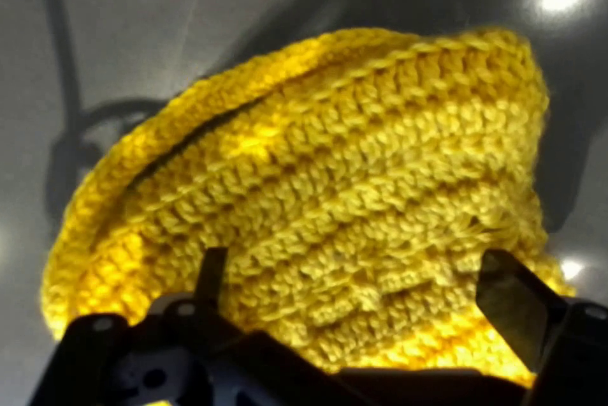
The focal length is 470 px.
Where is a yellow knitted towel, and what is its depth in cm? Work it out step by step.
Location: (355, 180)
Edges: (84, 181), (539, 207)
Size in pixels = √((539 - 84)² + (207 - 181)²) = 456 px
True size ≈ 15.5 cm
Distance = focal length · true size / size in pixels = 470 · 15.5 / 456 = 16.0 cm
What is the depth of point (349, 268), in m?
0.154
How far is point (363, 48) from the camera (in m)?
0.147
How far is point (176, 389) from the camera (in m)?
0.116
